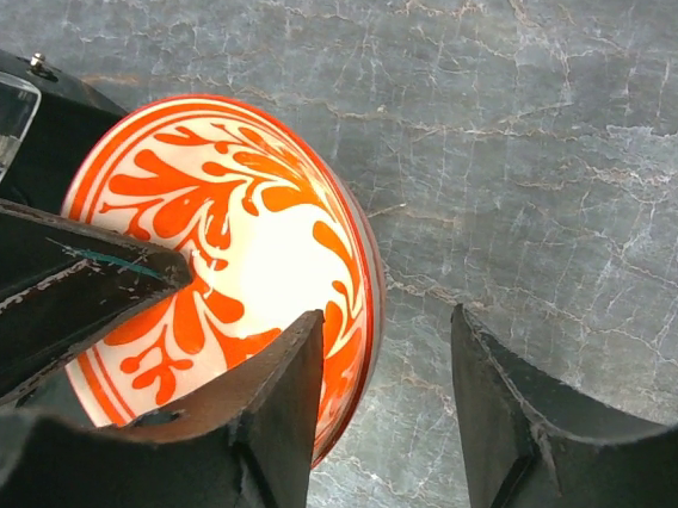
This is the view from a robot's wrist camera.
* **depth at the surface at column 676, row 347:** 8 in
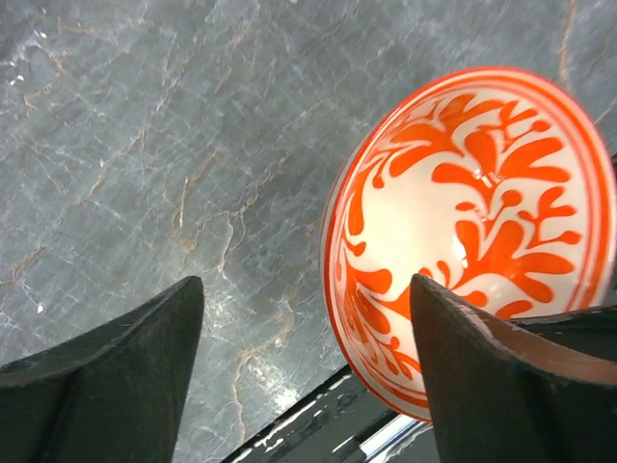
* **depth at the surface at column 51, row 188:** 11 in
